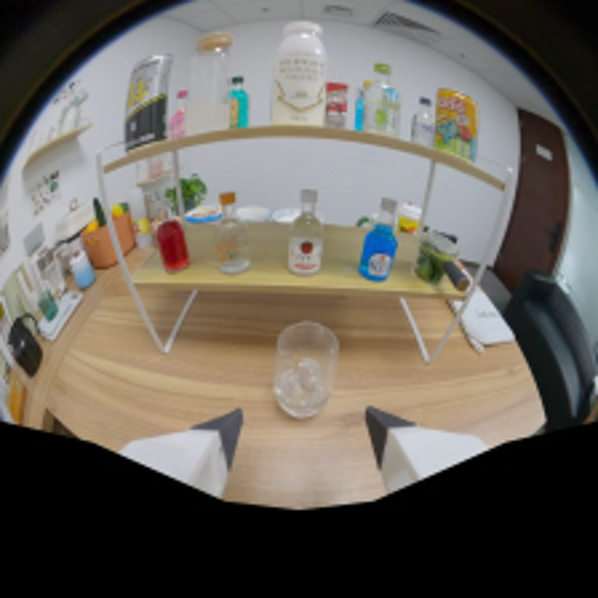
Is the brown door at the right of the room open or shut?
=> The brown door looks shut.
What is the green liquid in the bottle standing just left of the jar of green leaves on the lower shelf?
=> That bottle's liquid is blue, not green.
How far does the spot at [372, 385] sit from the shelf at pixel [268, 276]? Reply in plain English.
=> It comes to 23.1 centimetres.
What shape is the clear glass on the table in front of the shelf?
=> The clear glass is roughly cylindrical.
